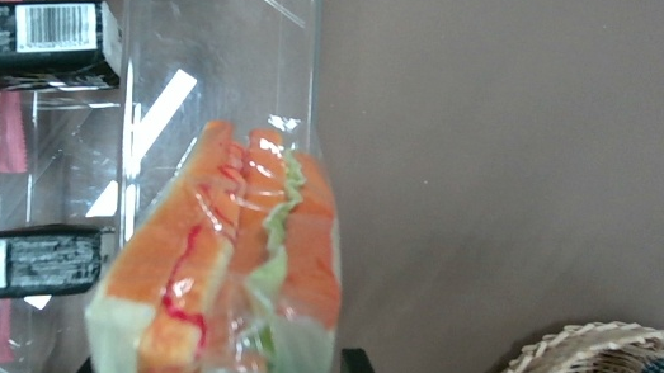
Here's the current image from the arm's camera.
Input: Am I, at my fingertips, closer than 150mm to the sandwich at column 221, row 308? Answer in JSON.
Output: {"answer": true}
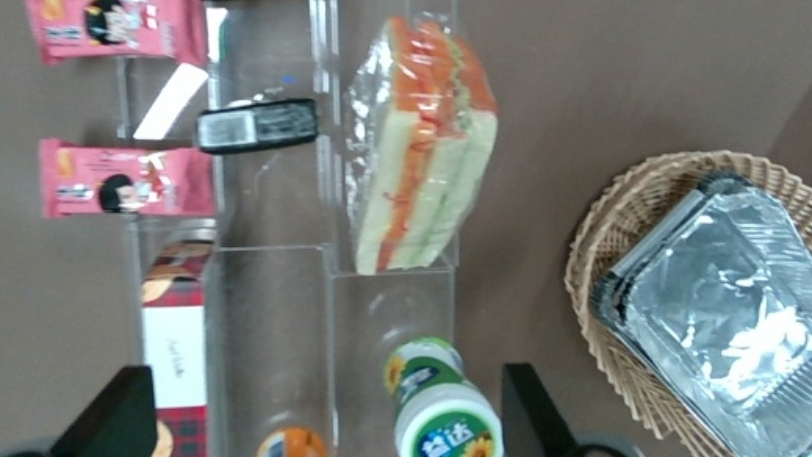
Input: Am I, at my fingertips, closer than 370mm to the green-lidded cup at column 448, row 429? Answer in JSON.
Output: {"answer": true}
